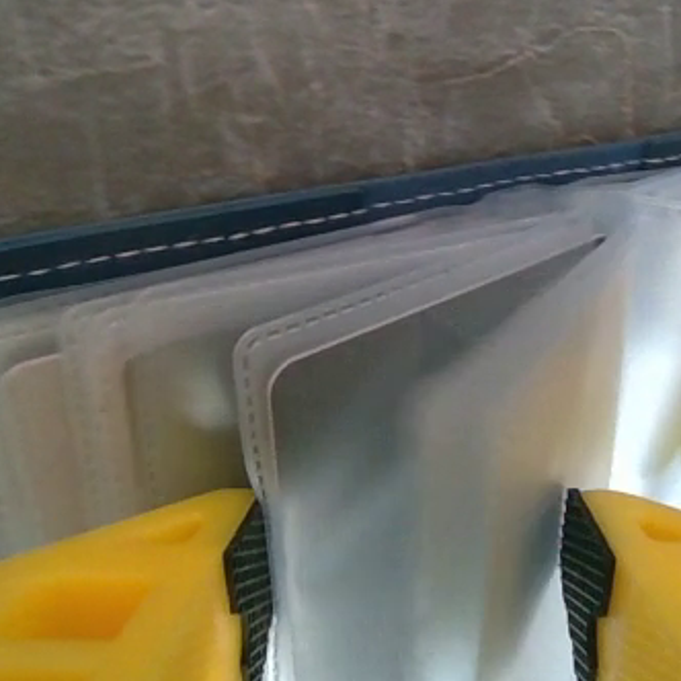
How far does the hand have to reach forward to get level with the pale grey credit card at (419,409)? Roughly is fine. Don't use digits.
Twelve millimetres.
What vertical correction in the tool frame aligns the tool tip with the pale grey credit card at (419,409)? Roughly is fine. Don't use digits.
Up seven millimetres.
